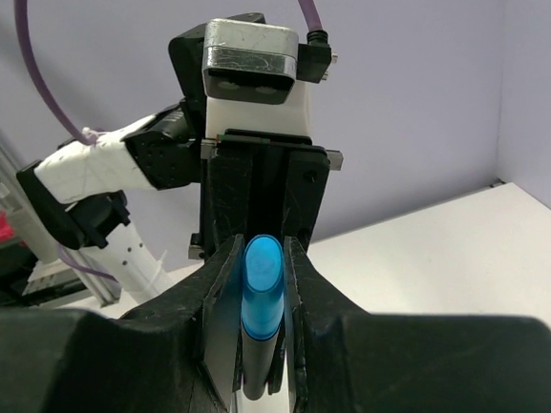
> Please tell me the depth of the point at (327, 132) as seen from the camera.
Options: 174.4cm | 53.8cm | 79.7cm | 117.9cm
79.7cm
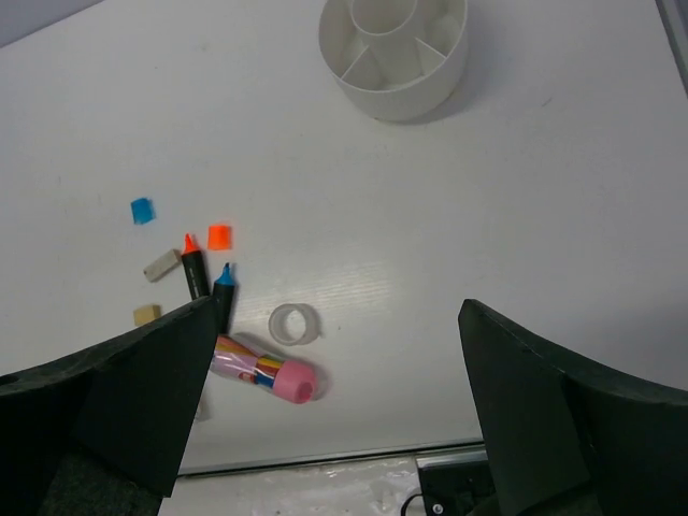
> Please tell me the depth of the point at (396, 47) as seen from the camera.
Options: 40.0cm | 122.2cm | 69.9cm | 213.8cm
40.0cm
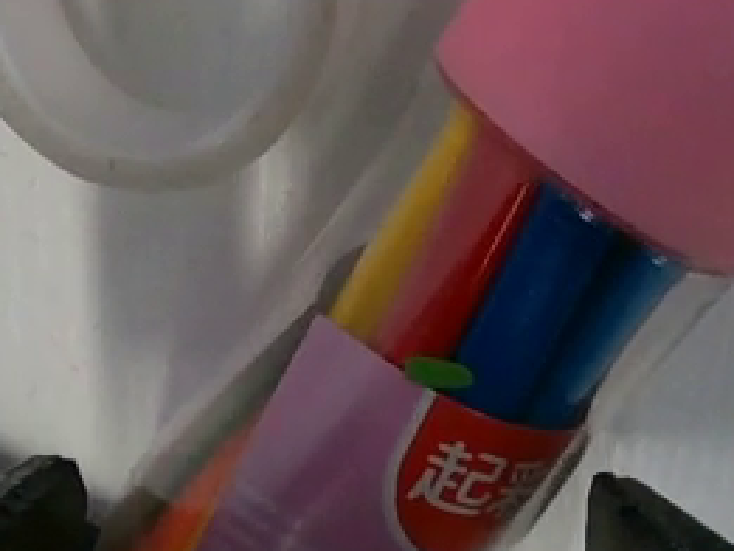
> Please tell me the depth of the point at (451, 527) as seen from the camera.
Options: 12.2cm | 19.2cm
12.2cm
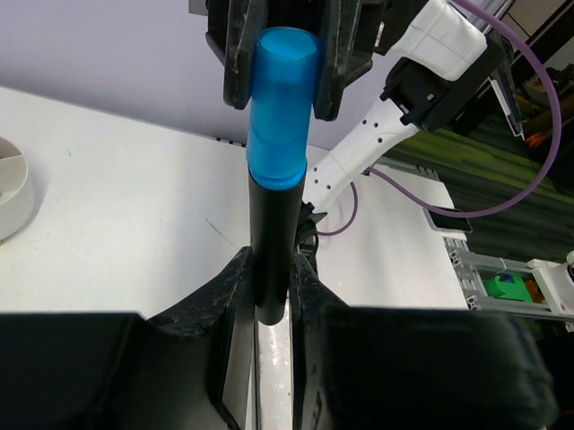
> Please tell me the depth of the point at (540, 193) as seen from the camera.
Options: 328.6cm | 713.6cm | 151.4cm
328.6cm
